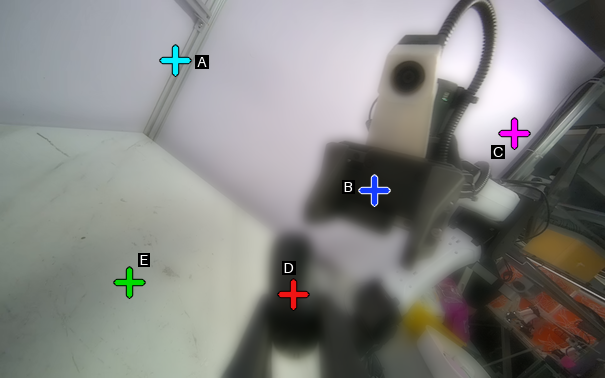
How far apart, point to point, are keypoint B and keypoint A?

0.733 m.

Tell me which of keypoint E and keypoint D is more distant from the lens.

Keypoint E.

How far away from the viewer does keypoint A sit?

0.652 m.

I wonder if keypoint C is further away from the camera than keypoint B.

Yep.

